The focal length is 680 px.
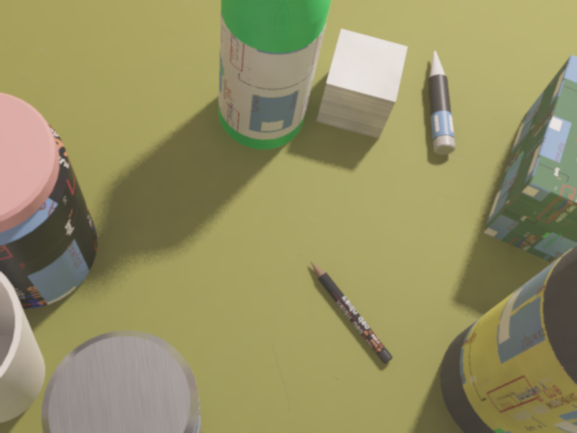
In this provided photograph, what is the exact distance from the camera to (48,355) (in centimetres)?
43.5

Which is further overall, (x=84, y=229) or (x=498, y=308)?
(x=84, y=229)

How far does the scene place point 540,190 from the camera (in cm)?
43.3

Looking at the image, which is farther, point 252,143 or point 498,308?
point 252,143

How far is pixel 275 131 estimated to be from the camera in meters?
0.492

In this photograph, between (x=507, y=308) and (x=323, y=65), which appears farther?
(x=323, y=65)

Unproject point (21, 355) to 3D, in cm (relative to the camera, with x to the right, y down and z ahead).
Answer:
(-13.5, 7.0, 34.2)

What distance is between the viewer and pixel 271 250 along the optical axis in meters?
0.481

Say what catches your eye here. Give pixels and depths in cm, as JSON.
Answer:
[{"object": "cube", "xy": [361, 84], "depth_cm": 48.6}, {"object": "marker", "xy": [440, 109], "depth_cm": 52.8}, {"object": "pen", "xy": [352, 315], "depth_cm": 46.0}]

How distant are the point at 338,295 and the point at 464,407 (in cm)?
10.8

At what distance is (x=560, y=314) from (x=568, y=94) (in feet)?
0.720

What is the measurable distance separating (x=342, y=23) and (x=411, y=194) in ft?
0.540

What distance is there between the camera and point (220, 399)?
0.436 meters

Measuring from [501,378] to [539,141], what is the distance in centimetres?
17.5

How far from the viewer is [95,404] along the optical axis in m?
0.321

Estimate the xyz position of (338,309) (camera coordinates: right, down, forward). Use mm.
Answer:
(35, 64, 468)

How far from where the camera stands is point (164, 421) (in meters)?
0.321

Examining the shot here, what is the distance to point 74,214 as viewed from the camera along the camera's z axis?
0.390 meters
